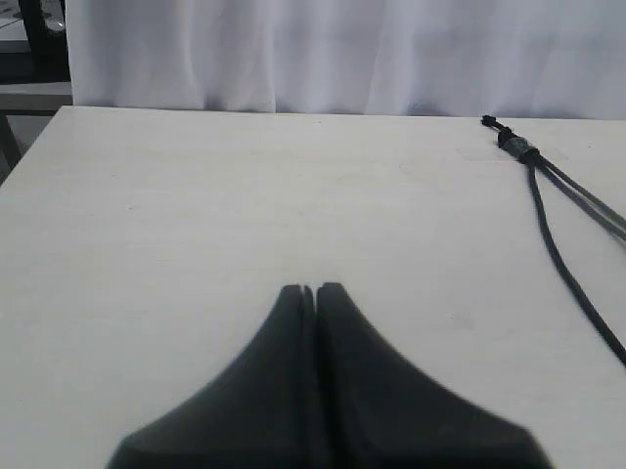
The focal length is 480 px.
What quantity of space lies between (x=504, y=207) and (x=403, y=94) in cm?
22.0

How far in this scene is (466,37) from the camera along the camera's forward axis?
0.602 meters

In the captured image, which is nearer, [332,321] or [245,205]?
[332,321]

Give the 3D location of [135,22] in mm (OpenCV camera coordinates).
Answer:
(-197, -213, 545)

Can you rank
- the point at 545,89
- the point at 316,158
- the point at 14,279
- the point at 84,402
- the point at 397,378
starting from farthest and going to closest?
the point at 545,89 → the point at 316,158 → the point at 14,279 → the point at 84,402 → the point at 397,378

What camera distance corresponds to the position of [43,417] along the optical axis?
27.6 cm

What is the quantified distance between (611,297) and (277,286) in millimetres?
282

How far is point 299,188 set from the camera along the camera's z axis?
1.644ft

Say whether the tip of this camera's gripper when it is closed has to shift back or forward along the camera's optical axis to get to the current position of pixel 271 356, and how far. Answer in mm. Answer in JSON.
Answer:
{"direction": "back", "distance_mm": 37}

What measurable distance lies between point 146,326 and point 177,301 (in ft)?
0.098

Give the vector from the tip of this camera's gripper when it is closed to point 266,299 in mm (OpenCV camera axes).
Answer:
(-36, 34, 247)

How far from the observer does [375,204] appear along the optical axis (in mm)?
490

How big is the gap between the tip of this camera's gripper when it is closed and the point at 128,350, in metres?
0.241

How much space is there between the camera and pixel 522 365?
1.118ft

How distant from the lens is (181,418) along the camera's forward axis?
0.063 meters

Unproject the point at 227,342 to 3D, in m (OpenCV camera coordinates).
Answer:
(-0.057, 0.089, 0.331)

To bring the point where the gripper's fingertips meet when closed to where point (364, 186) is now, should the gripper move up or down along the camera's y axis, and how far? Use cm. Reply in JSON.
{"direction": "up", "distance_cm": 6.1}

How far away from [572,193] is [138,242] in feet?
1.529

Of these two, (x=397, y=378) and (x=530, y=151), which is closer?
(x=397, y=378)

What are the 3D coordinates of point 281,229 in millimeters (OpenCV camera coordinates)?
(-28, 15, 441)

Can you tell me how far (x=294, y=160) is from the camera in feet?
1.798

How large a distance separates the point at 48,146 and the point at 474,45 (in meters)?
0.513

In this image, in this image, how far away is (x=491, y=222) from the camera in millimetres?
486

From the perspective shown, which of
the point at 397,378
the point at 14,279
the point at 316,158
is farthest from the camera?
the point at 316,158

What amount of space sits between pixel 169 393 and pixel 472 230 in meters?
0.315

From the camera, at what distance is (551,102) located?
681mm
